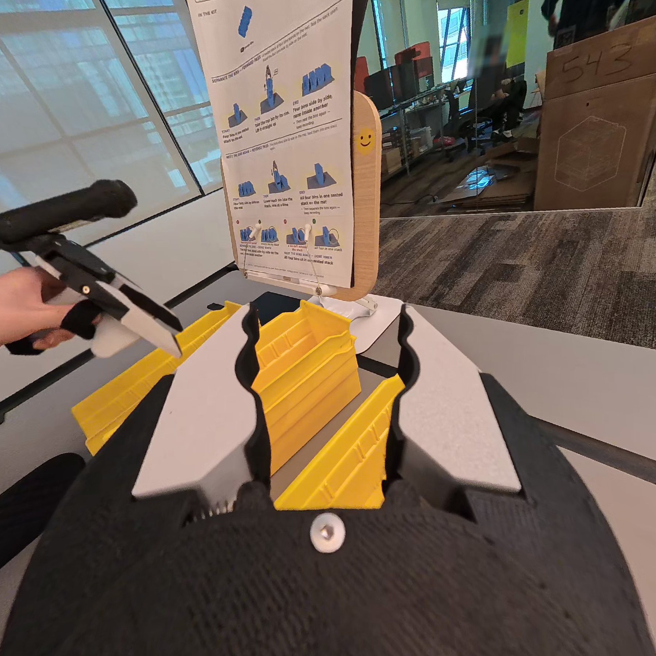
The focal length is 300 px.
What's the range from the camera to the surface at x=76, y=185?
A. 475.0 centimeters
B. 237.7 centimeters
B
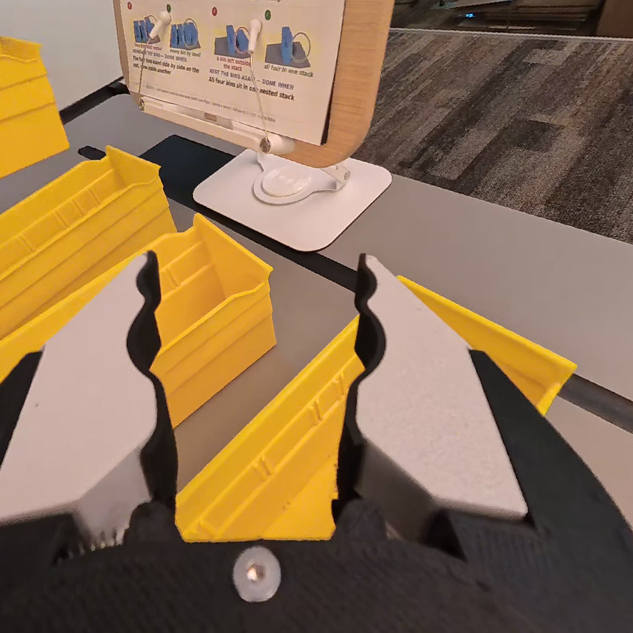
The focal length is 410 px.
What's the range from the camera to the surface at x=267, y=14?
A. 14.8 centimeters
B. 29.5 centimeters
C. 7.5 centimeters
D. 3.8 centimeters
B
